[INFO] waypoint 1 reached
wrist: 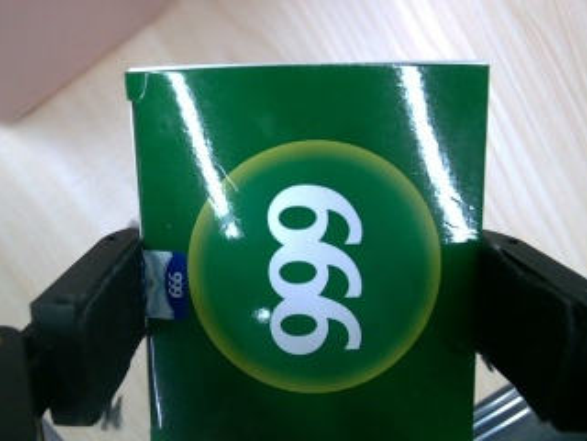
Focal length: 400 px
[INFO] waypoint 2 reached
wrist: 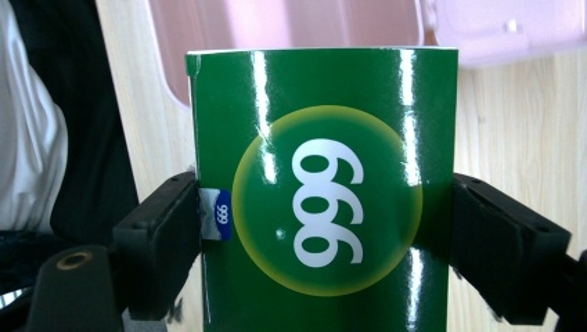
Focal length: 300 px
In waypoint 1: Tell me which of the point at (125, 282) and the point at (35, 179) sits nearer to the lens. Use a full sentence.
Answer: Measured from the camera, the closer of the point at (125, 282) and the point at (35, 179) is the point at (125, 282).
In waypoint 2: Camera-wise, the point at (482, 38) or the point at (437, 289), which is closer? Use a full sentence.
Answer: In the depth comparison of the point at (482, 38) and the point at (437, 289), the closer one is the point at (437, 289).
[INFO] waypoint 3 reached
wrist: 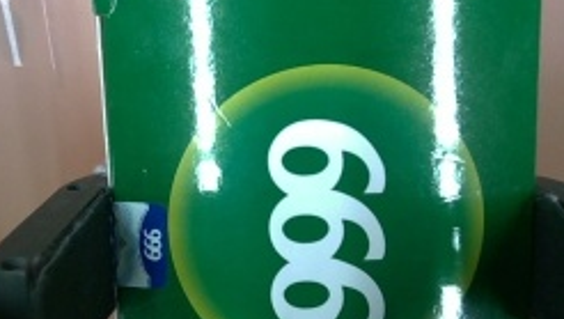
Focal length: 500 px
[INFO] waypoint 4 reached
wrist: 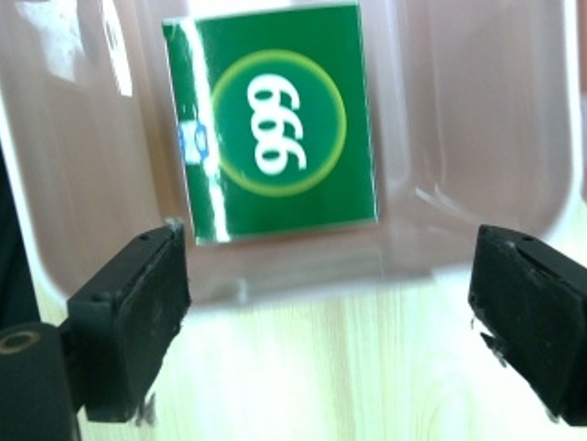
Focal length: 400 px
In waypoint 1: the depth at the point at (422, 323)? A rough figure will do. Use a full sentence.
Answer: In camera coordinates, the point at (422, 323) has a depth of 9 cm.
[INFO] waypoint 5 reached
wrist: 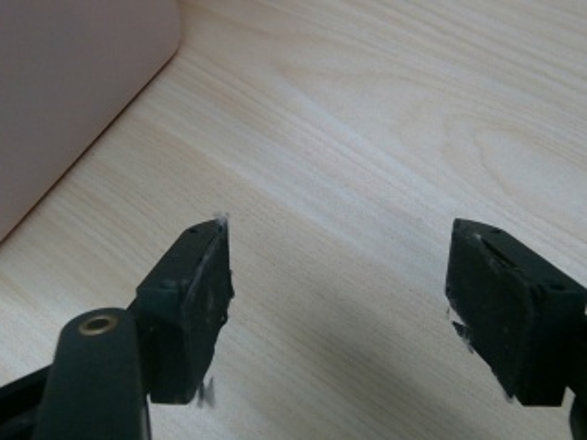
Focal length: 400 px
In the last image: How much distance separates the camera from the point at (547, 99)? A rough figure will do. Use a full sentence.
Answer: The point at (547, 99) is at a depth of 16 cm.
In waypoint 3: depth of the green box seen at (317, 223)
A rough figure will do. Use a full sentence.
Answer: Seen from the camera, the green box seen at (317, 223) lies at a depth of 9 cm.
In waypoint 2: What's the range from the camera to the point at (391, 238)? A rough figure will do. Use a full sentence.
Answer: Relative to the camera, the point at (391, 238) sits at a depth of 8 cm.
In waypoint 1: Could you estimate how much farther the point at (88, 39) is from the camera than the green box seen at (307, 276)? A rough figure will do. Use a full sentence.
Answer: How much farther the point at (88, 39) is than the green box seen at (307, 276) from the camera: 12 cm.
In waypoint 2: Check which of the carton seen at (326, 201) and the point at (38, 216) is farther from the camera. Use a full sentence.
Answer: Seen from the camera, of the carton seen at (326, 201) and the point at (38, 216) the further one is the point at (38, 216).
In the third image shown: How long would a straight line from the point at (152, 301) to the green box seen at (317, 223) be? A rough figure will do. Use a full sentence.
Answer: The Euclidean distance from the point at (152, 301) to the green box seen at (317, 223) measures 3 cm.
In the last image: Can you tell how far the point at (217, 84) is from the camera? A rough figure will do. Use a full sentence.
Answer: The camera sees the point at (217, 84) at a depth of 18 cm.
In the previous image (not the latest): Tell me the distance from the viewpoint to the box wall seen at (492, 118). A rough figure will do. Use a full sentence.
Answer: The distance from the camera to the box wall seen at (492, 118) is 23 cm.
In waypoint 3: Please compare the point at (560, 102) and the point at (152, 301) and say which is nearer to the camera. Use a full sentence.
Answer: Between the point at (560, 102) and the point at (152, 301), the lens is nearest to the point at (152, 301).
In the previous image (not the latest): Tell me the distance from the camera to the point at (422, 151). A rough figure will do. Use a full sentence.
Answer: The range from the camera to the point at (422, 151) is 23 cm.
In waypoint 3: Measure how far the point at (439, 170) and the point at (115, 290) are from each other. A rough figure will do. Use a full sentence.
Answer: Measured point to point, the point at (439, 170) and the point at (115, 290) are 6 cm apart.
